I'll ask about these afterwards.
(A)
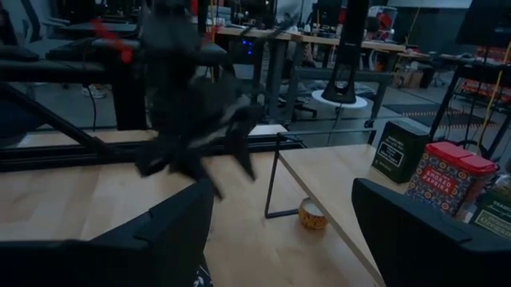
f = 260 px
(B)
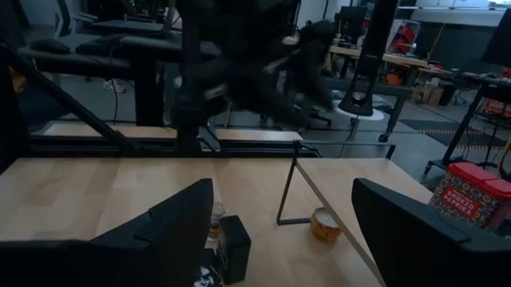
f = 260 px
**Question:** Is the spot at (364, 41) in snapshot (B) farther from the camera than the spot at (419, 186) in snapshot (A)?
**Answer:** Yep

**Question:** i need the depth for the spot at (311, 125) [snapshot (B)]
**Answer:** 317.2 cm

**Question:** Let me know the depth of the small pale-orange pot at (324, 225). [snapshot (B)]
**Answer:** 47.3 cm

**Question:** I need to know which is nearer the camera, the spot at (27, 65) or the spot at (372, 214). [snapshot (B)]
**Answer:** The spot at (372, 214)

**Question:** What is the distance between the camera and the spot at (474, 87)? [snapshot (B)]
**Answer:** 236.5 cm

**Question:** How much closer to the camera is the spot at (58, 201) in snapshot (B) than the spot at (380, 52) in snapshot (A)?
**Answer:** 259.2 cm

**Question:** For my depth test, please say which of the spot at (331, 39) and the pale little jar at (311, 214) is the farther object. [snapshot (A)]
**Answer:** The spot at (331, 39)

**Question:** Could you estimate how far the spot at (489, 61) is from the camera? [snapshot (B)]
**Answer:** 212.7 cm

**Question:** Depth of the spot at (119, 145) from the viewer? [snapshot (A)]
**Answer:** 65.6 cm

